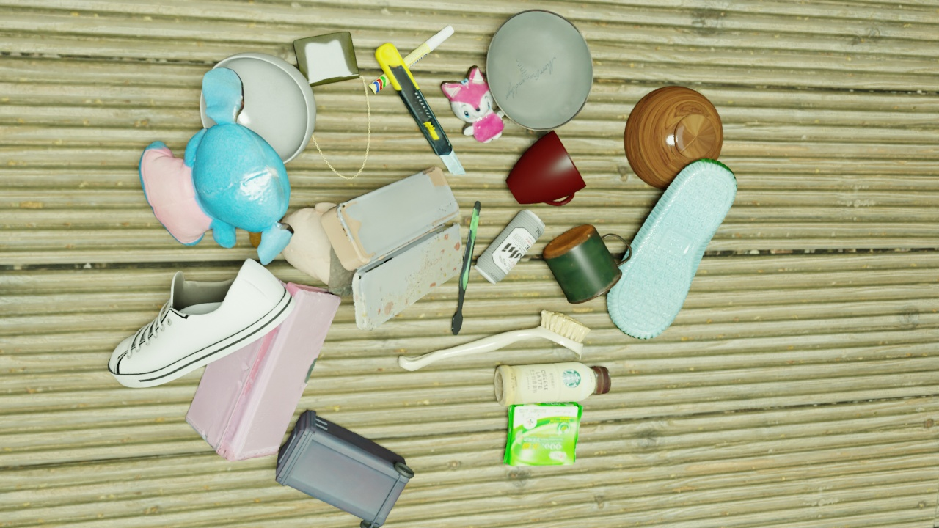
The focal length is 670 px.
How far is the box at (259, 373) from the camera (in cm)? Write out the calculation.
Endpoints: (296, 284), (223, 457)
Physical span ~ 24.3 cm
Span in pixels = sqrt((296 - 223)**2 + (457 - 284)**2) = 188 px
Distance from the camera = focal length * physical span / span in pixels = 670 * 24.3 / 188 = 86.6 cm
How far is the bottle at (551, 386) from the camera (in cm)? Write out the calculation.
Endpoints: (493, 385), (610, 380)
Physical span ~ 16.7 cm
Span in pixels = sqrt((610 - 493)**2 + (385 - 380)**2) = 117 px
Distance from the camera = focal length * physical span / span in pixels = 670 * 16.7 / 117 = 95.6 cm
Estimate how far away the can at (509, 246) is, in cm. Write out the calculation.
Endpoints: (537, 216), (483, 276)
Physical span ~ 11.1 cm
Span in pixels = sqrt((537 - 483)**2 + (276 - 216)**2) = 81 px
Distance from the camera = focal length * physical span / span in pixels = 670 * 11.1 / 81 = 91.8 cm
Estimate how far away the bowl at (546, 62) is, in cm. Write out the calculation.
Endpoints: (539, 9), (539, 130)
Physical span ~ 15.9 cm
Span in pixels = 130 - 9 = 121 px
Distance from the camera = focal length * physical span / span in pixels = 670 * 15.9 / 121 = 88.0 cm
